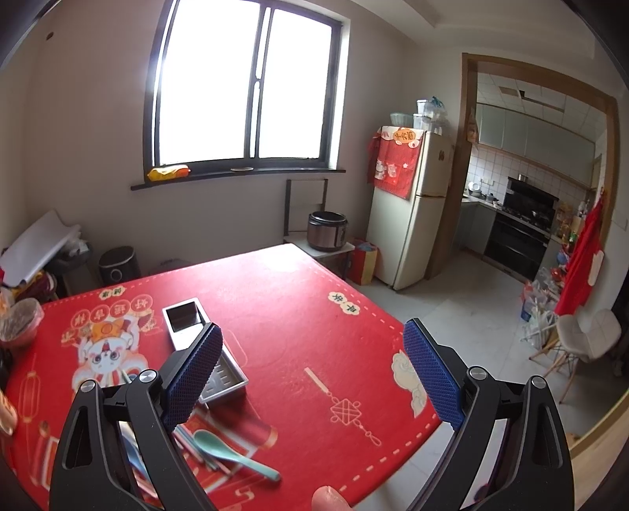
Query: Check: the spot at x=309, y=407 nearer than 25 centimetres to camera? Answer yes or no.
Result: No
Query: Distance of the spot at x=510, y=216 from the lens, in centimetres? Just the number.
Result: 242.9
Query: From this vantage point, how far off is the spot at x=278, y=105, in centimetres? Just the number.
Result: 147.5
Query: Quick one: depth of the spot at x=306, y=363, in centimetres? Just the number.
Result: 46.9
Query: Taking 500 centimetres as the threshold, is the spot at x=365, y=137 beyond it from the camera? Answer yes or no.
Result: No
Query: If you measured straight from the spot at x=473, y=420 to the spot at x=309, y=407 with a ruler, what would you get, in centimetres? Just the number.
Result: 39.5
